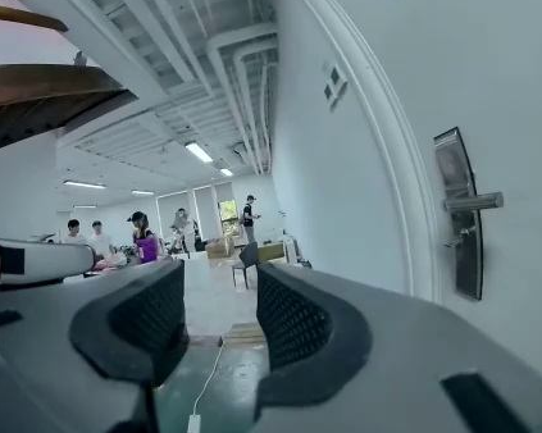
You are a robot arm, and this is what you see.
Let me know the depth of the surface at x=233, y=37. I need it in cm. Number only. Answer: 93.2
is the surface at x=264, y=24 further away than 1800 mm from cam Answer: Nope
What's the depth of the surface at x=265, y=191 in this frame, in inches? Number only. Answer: 155.9
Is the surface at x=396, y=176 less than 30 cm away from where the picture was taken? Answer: Nope
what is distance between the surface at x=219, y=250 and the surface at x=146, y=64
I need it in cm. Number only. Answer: 348.0
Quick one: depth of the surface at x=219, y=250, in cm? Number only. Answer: 393.4
